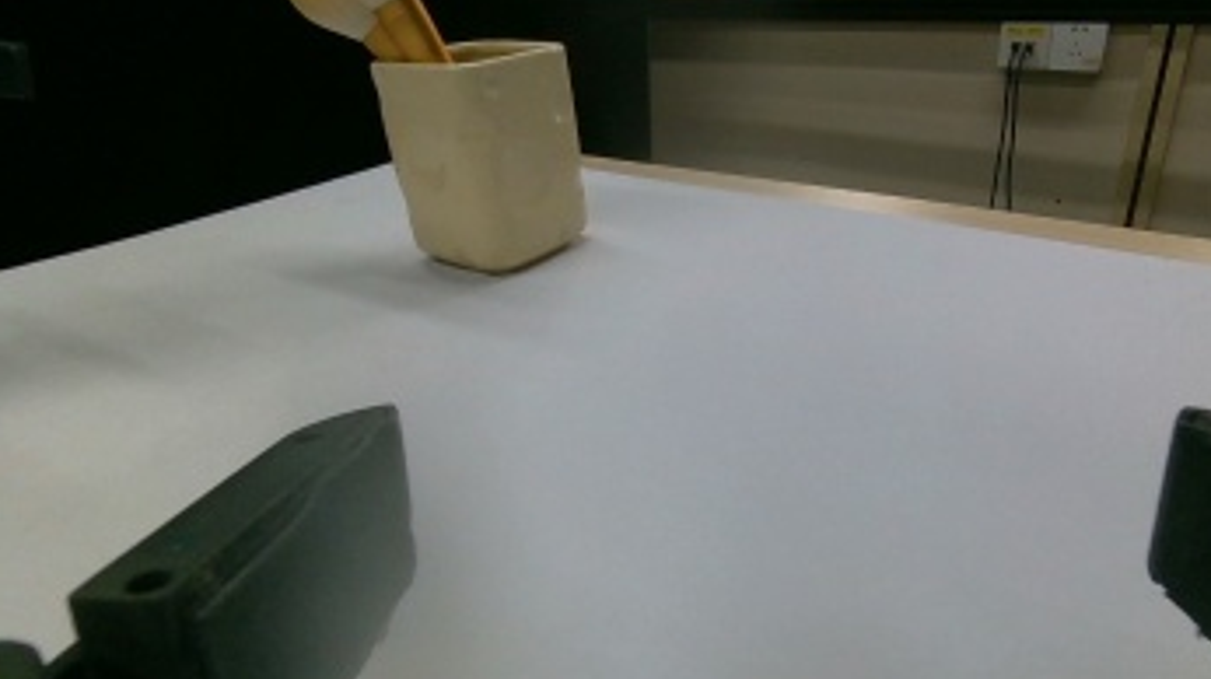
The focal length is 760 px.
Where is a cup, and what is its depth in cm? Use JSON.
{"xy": [477, 110], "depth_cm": 36.7}
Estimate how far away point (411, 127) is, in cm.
38.4
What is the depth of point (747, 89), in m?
1.633
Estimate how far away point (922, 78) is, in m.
1.444
